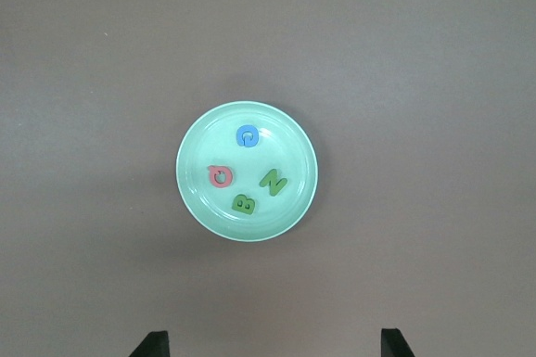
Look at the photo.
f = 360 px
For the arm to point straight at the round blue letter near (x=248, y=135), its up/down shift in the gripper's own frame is 118mm up.
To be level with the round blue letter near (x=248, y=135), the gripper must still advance 363mm.
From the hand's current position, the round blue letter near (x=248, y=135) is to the left.
